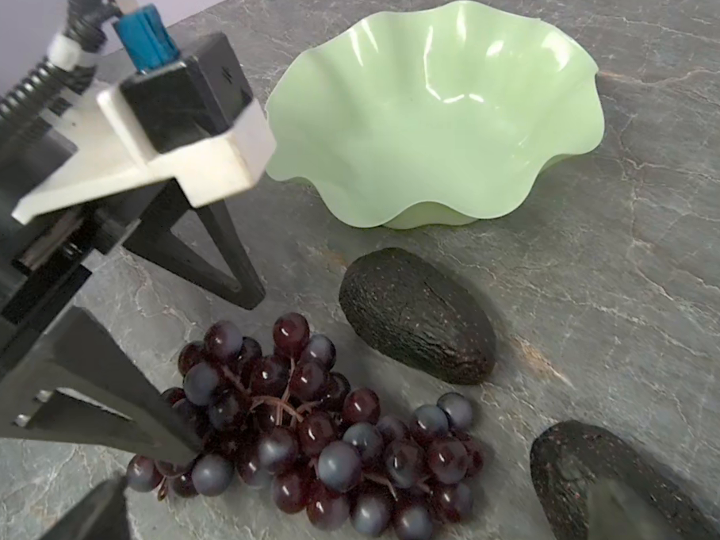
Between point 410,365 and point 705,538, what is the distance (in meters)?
0.138

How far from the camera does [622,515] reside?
88mm

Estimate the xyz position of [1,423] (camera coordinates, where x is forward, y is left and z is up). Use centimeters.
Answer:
(20.2, 13.2, -5.1)

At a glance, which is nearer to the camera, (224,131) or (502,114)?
(224,131)

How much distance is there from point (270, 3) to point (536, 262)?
47.0cm

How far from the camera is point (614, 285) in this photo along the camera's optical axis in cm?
31.5

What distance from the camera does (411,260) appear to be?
29.0 centimetres

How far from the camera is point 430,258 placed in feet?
1.146

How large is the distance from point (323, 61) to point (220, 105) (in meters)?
0.269

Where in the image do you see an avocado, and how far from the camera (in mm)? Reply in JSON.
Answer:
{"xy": [575, 472], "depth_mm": 221}

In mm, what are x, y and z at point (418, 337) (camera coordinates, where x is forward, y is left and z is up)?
(273, -29, -30)

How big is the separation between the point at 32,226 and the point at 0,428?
73 mm

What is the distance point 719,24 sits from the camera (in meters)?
0.444

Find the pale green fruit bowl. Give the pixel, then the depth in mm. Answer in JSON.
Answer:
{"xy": [436, 112], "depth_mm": 425}

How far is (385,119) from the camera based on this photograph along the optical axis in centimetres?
42.8

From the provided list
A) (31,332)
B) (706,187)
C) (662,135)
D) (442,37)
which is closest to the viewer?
(31,332)

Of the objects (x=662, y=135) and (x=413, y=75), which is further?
(x=413, y=75)

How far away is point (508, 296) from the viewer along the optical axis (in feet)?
1.059

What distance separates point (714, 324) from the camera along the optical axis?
0.291 m
